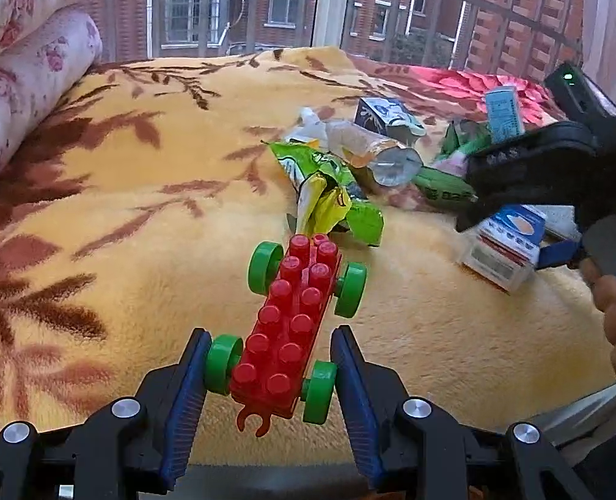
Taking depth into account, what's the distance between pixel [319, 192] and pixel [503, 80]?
0.807m
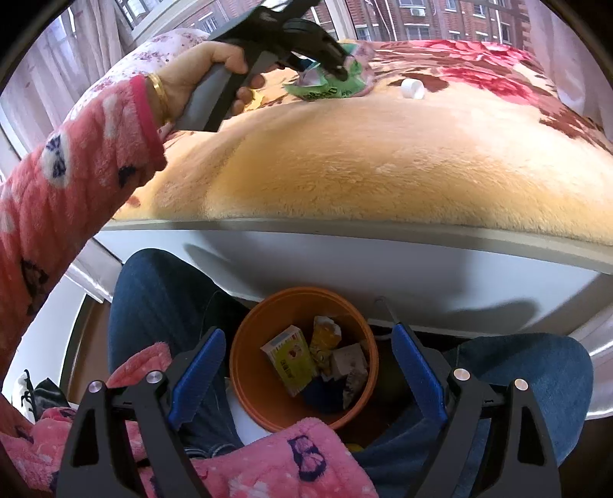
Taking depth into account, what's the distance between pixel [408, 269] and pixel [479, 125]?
0.185m
